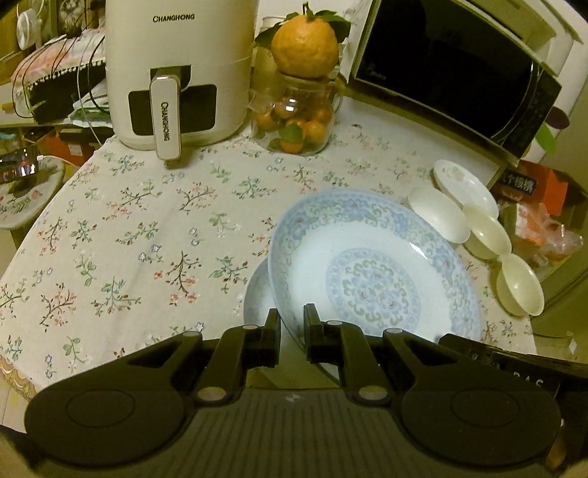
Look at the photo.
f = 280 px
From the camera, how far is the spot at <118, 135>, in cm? about 34 cm
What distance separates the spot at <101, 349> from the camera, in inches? about 8 in
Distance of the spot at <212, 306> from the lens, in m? about 0.25 m
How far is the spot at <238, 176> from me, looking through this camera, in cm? about 36 cm
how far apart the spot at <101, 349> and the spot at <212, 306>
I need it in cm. about 12 cm
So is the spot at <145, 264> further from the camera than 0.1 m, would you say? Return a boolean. true
